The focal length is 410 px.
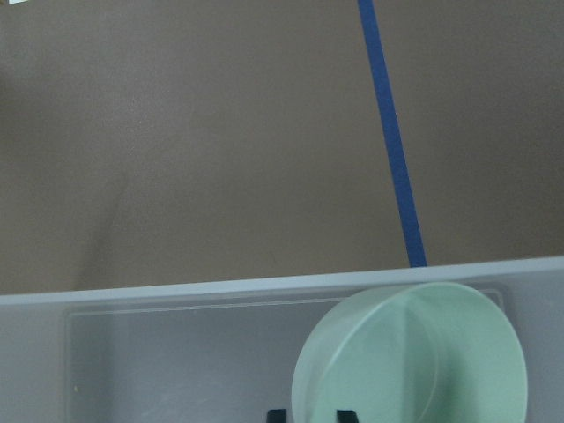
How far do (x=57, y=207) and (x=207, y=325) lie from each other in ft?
0.48

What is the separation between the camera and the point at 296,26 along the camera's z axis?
29.0cm

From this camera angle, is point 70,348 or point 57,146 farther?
point 57,146

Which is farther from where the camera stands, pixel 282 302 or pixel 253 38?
pixel 253 38

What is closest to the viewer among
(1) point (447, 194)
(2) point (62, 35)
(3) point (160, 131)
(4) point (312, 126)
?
(1) point (447, 194)

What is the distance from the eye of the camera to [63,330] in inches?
11.57

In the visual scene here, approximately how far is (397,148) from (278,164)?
7.9 cm

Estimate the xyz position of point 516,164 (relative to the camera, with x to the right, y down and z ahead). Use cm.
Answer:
(14.3, -3.0, 24.9)

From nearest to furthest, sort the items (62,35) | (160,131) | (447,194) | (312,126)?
1. (447,194)
2. (312,126)
3. (160,131)
4. (62,35)

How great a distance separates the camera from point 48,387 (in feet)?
0.95

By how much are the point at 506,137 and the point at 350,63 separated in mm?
110

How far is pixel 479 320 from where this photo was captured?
0.711ft

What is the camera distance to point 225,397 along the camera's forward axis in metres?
0.27

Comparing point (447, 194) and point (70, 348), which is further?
point (70, 348)

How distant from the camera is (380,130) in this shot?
0.27m

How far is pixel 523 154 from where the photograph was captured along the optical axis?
24.9 cm

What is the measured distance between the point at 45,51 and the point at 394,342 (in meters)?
0.35

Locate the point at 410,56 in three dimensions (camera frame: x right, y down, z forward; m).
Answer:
(0.084, -0.104, 0.270)

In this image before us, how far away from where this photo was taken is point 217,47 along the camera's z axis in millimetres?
301

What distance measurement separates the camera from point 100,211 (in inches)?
11.87

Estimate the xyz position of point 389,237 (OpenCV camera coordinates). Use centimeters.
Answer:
(6.7, 1.5, 25.8)

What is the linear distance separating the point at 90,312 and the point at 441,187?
254mm

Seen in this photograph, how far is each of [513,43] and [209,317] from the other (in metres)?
0.26
